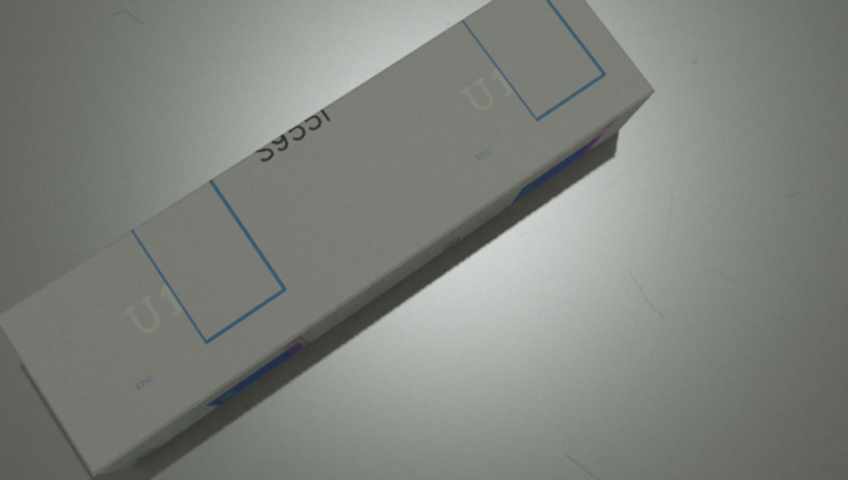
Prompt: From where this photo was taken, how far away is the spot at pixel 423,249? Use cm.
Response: approx. 23.1 cm

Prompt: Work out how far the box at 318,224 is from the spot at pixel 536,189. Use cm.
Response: approx. 8.0 cm

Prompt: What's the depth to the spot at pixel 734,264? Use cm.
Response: approx. 27.3 cm

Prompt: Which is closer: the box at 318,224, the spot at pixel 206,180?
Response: the box at 318,224

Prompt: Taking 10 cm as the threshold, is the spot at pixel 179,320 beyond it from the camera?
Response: yes

